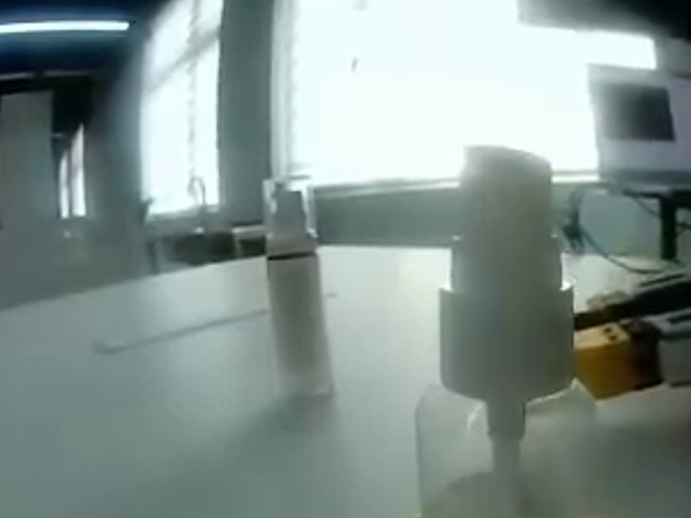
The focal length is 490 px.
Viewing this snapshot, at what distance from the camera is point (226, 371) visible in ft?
1.151

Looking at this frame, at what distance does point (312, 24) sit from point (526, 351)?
2462mm

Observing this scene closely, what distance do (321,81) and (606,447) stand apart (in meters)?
2.217

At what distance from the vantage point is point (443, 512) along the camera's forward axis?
3.11 inches

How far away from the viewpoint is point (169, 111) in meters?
3.525

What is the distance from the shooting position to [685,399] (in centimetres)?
19.9

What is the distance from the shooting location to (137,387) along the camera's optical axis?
329 millimetres

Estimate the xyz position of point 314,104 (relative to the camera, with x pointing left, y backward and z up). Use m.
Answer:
(0.172, -2.225, 0.713)

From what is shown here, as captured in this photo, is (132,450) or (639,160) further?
(639,160)

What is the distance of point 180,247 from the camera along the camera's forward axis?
2.520 metres

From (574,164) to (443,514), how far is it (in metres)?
1.445

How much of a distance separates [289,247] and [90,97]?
5.378 metres

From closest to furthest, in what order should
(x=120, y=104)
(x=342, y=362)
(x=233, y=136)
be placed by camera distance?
(x=342, y=362), (x=233, y=136), (x=120, y=104)

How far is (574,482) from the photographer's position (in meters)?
0.071

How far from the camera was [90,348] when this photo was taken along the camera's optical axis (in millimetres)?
458

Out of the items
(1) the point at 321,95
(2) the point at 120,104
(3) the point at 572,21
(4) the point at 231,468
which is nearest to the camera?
(4) the point at 231,468

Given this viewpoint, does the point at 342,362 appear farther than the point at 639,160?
No

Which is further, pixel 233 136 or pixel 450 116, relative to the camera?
pixel 233 136

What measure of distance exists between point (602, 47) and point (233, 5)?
2363mm

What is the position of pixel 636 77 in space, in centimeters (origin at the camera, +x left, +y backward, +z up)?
(-54.7, -80.9, 38.7)

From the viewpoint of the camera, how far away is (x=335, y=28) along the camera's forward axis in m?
2.104

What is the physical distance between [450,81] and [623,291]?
1.579 metres

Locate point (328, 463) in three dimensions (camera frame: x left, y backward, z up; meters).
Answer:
(0.011, -0.200, -0.087)
